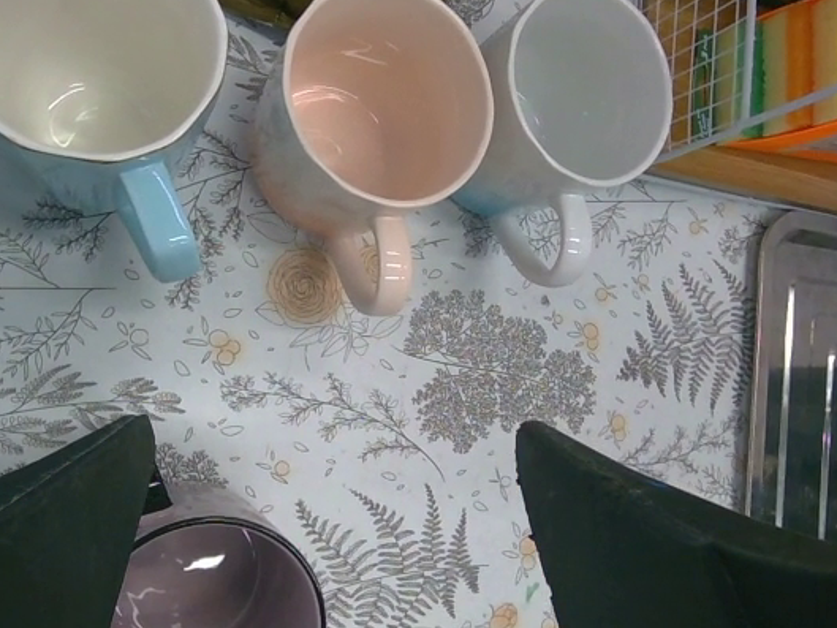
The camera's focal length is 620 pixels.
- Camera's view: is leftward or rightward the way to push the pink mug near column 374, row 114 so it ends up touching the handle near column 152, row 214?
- leftward
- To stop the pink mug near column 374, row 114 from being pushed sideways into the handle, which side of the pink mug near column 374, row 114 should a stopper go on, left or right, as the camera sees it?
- left
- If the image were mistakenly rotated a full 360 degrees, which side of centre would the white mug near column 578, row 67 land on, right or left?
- right
